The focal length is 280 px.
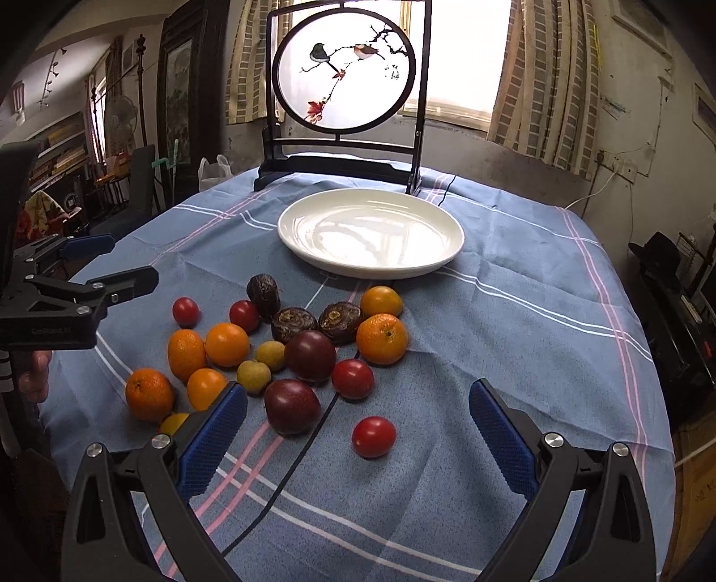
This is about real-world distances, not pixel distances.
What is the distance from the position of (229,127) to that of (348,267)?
170.9cm

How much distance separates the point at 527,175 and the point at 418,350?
1106 millimetres

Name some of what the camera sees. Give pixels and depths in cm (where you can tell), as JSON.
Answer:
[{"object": "bird-painted screen", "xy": [344, 71], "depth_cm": 39.8}, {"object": "tomato", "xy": [373, 436], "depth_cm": 15.9}, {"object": "white plate", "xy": [371, 232], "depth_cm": 38.9}, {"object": "small orange fruit", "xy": [173, 423]}]

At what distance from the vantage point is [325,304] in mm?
285

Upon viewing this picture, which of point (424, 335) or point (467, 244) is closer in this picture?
point (424, 335)

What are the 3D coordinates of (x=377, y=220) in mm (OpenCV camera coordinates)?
(29, -134, 421)

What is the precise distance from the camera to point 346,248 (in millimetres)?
354

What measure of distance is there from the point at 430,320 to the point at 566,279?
0.27 meters

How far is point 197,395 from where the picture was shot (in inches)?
6.60

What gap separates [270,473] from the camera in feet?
0.49

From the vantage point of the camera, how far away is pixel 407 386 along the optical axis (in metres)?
0.21

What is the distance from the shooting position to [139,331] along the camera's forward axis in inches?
9.22

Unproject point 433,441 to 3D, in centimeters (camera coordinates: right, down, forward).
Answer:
(5.3, 9.8, 17.6)

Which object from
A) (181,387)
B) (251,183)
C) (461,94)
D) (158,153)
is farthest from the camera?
(158,153)

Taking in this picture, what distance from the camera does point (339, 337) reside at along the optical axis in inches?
9.34

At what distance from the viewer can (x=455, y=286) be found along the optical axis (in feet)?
1.02

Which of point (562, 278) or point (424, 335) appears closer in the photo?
point (424, 335)

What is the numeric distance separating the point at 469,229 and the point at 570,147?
28.99 inches
